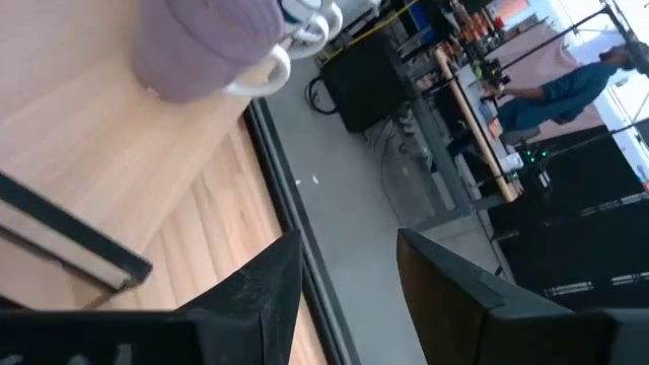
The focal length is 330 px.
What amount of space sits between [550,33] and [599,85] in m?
0.67

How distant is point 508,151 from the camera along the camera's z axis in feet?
8.55

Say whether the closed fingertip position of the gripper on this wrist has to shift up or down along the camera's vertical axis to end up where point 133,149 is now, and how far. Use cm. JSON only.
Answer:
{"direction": "up", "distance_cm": 4.4}

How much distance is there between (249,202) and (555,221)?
3.69 metres

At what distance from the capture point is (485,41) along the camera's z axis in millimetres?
3110

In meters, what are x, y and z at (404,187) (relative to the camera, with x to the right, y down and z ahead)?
(0.717, 0.018, 2.900)

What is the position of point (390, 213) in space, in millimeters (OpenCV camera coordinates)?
(571, 237, 2754)

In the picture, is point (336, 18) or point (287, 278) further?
point (336, 18)

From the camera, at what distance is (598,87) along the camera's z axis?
263.8cm

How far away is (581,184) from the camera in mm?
3064

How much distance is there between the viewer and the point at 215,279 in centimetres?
40.3

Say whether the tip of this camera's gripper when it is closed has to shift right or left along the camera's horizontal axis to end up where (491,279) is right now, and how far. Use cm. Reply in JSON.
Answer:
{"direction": "right", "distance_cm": 2.6}

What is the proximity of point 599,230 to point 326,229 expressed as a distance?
2.81 meters

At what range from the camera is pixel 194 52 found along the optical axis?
21.9 centimetres

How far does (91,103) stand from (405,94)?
92.23 inches

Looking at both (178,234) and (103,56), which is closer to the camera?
(103,56)

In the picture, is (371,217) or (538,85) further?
(538,85)

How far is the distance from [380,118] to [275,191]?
211.3 centimetres

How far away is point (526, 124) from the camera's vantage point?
273.6 centimetres

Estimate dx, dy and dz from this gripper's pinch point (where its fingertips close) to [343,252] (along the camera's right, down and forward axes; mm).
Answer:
(120, 409, 1967)

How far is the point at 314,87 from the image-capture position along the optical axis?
8.567ft

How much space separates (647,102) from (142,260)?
376.8 cm

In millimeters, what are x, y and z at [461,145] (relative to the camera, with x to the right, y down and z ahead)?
(1078, -306, 2539)

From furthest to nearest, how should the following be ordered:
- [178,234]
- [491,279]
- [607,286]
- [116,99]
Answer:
[607,286] > [178,234] > [116,99] > [491,279]

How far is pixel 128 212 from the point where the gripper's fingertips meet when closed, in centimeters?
17.5

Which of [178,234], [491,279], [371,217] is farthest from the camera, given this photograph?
[371,217]

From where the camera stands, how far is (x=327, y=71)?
2.64m
